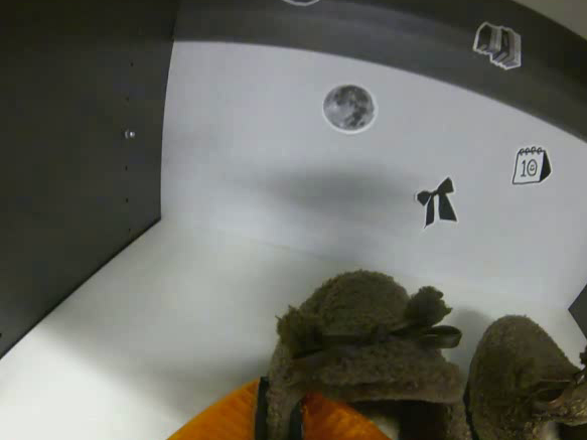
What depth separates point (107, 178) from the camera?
0.205 metres

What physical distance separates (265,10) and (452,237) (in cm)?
26.6

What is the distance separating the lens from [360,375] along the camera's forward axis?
10.3cm

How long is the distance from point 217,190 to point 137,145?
89mm

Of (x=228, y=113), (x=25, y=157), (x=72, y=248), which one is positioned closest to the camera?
(x=25, y=157)

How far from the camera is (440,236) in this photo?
270 mm

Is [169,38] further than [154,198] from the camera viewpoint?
No

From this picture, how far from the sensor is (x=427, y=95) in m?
0.208

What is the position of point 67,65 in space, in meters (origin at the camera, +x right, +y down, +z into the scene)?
(-0.124, -0.101, 0.127)

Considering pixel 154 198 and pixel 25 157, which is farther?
pixel 154 198

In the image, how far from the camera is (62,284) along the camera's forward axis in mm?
175

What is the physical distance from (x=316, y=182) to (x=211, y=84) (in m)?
0.128

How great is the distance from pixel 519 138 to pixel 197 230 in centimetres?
29.9

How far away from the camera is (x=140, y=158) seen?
0.242m

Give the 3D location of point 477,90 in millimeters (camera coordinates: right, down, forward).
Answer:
(138, -113, 195)

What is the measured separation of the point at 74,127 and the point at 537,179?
34.7 centimetres

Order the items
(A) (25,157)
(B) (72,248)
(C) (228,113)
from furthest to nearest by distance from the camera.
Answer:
(C) (228,113), (B) (72,248), (A) (25,157)

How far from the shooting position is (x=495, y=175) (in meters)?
0.227

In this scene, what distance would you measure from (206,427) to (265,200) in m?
0.226

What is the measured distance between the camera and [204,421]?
3.34 inches

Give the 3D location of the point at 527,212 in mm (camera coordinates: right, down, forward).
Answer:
(211, -11, 236)

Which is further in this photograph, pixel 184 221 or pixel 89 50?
pixel 184 221

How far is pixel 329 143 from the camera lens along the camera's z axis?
245mm
